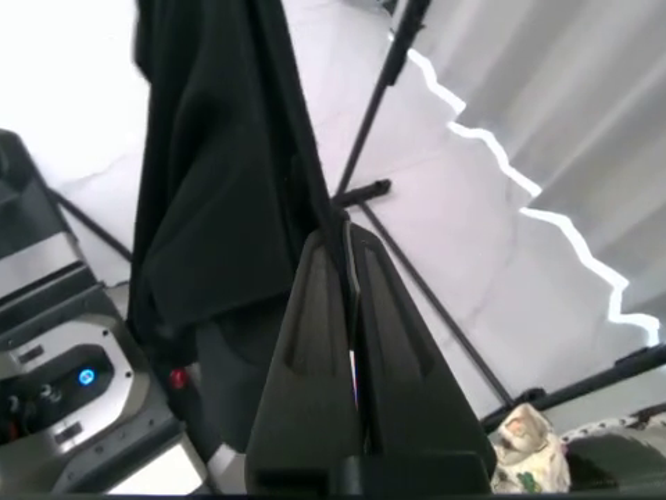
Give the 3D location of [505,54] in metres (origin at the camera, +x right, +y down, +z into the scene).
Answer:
(0.566, -0.644, 1.518)

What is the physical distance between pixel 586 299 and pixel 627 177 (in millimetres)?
380

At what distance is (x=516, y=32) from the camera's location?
146.2 centimetres

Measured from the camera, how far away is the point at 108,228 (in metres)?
1.123

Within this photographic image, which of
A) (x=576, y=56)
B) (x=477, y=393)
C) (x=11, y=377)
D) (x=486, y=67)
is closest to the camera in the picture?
(x=11, y=377)

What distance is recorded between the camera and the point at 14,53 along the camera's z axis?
132.7cm

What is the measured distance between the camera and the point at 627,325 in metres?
1.422

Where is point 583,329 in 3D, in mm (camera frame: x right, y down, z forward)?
(736, 237, 1372)

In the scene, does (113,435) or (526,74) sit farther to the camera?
(526,74)

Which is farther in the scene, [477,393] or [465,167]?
[465,167]

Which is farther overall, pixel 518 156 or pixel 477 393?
pixel 518 156

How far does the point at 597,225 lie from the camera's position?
4.861 ft

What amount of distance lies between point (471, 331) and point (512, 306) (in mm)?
174

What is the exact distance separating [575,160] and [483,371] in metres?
0.734

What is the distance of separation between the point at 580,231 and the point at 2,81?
6.168 ft

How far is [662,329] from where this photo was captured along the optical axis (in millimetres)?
1395

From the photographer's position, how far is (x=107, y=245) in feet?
3.608

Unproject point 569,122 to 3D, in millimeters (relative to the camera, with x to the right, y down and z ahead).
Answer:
(731, -394, 1440)

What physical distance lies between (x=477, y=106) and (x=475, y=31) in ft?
0.831

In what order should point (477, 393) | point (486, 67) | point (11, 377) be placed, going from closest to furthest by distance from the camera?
point (11, 377), point (477, 393), point (486, 67)

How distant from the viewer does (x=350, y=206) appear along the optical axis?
53.94 inches

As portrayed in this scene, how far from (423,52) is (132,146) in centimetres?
120.9

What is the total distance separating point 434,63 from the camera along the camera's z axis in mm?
1801
